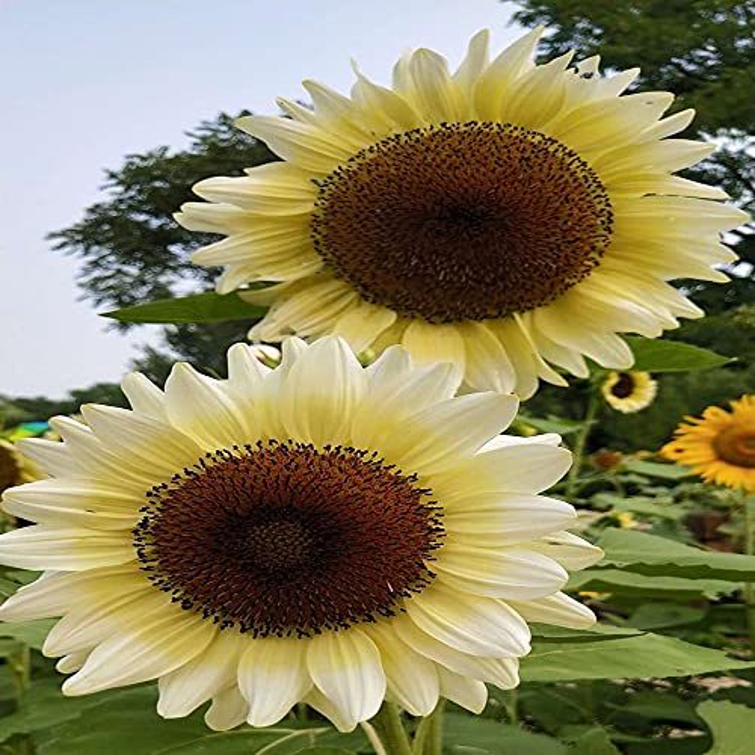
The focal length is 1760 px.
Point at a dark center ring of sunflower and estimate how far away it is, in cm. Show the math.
Location: (290, 538)
Endpoints: (136, 541), (441, 535)
Size in the image = sqrt((441 - 136)**2 + (541 - 535)**2) = 305 px
Real size ~ 9.0 cm
Depth = focal length * real size / size in the image = 1760 * 9.0 / 305 = 51.9 cm
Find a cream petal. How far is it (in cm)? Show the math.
Location: (142, 654)
Endpoints: (64, 686), (212, 625)
Size in the image = sqrt((212 - 64)**2 + (686 - 625)**2) = 160 px
Real size ~ 4.6 cm
Depth = focal length * real size / size in the image = 1760 * 4.6 / 160 = 50.6 cm
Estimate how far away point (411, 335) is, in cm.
63.8
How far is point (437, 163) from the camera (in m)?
0.642
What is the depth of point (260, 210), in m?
0.650
